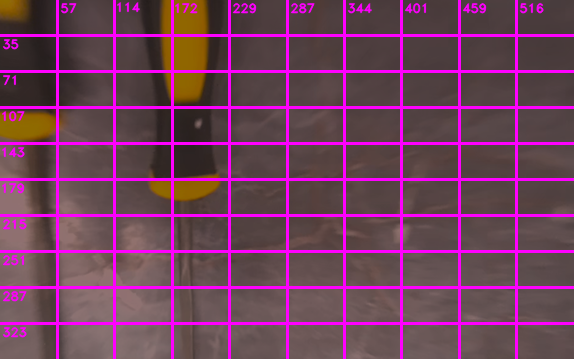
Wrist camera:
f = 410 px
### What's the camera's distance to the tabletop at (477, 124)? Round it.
About 13 centimetres.

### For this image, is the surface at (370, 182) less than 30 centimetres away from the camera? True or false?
true

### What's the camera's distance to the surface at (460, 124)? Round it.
I'd estimate 13 centimetres.

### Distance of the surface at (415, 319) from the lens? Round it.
Roughly 15 centimetres from the viewpoint.

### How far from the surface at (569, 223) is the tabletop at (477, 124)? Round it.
About 5 centimetres.

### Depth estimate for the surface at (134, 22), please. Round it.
9 centimetres, roughly.

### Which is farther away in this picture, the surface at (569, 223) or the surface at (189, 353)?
The surface at (569, 223) is further away.

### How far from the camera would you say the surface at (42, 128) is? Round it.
Depth: 8 centimetres.

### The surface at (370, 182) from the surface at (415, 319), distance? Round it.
roughly 5 centimetres

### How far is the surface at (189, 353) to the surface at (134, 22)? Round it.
That's roughly 9 centimetres.

